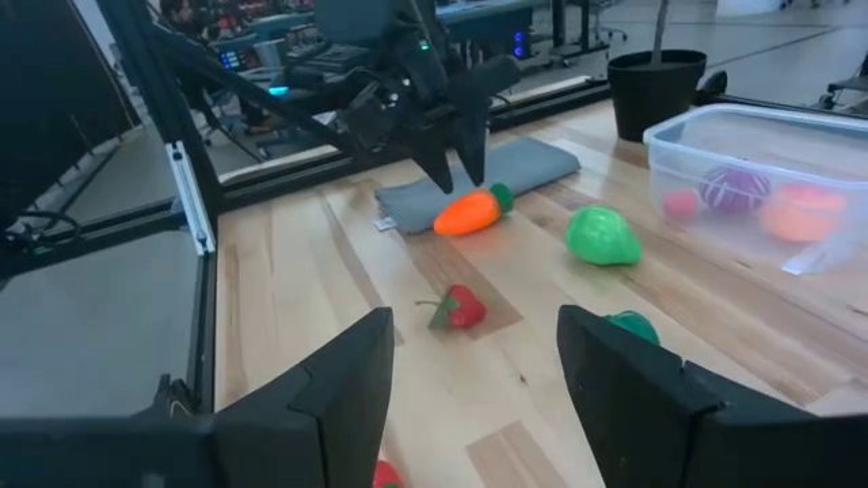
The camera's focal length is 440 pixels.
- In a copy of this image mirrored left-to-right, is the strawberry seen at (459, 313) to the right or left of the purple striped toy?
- right
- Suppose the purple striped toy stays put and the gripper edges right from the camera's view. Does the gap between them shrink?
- yes
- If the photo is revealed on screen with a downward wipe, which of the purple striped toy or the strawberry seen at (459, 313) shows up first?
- the purple striped toy
